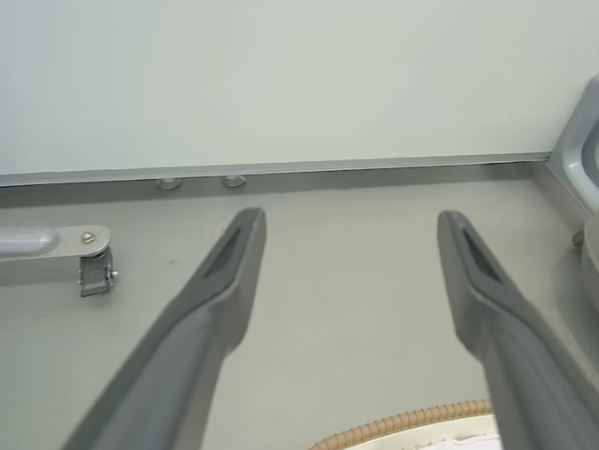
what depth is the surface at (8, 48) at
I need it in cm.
Around 47.6cm.
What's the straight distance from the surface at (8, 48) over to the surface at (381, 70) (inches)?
Around 17.0in, point to point.
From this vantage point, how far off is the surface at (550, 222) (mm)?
About 702mm from the camera.
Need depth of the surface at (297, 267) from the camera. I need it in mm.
Its depth is about 619mm.
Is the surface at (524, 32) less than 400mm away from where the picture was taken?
no
